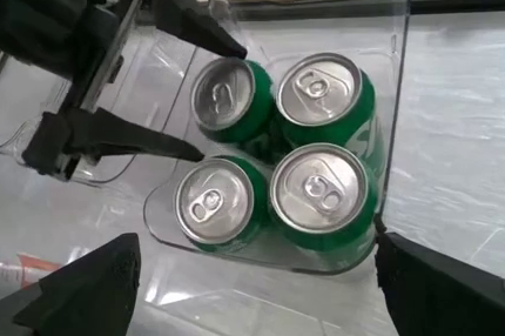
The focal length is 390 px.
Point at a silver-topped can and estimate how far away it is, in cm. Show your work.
Position in the image: (327, 89)
Opposite edges: (280, 86), (378, 124)
Apparent size = sqrt((378 - 280)^2 + (124 - 86)^2) = 105 px
Real size ≈ 6.9 cm
Distance from the camera = focal length * real size / apparent size = 390 * 6.9 / 105 = 25.6 cm
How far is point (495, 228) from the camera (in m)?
0.286
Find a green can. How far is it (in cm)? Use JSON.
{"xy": [211, 229], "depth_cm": 17.8}
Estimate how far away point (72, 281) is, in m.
0.075
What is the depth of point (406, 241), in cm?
10.0
